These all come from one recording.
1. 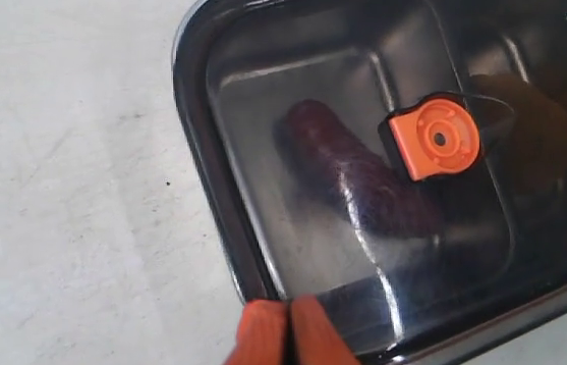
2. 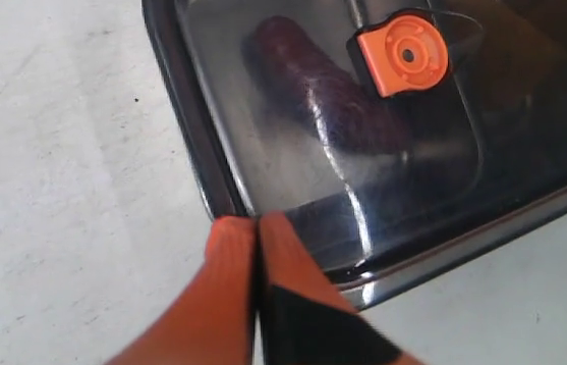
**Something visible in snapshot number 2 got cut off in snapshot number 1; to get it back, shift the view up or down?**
Down

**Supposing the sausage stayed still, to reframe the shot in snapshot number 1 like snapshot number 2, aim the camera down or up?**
Down

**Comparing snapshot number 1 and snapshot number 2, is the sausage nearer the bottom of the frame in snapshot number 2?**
No

